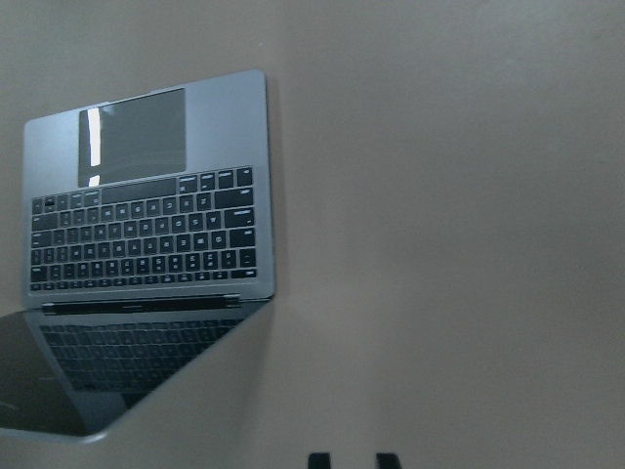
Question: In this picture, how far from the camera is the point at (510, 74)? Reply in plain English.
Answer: Roughly 0.356 m.

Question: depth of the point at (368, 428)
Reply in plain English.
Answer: Looks like 0.366 m.

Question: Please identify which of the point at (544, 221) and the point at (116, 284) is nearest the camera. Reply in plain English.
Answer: I'd say the point at (544, 221).

